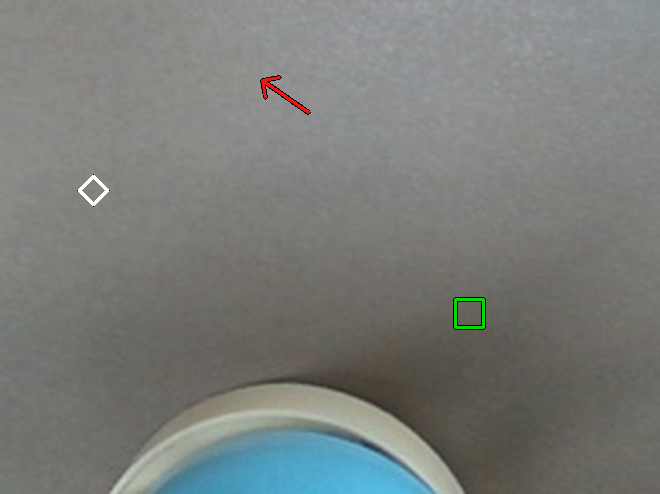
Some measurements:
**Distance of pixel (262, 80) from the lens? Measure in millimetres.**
158 mm

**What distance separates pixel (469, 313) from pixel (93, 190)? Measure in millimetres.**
64 mm

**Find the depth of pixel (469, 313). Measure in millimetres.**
160 mm

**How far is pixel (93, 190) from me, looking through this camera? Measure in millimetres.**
163 mm

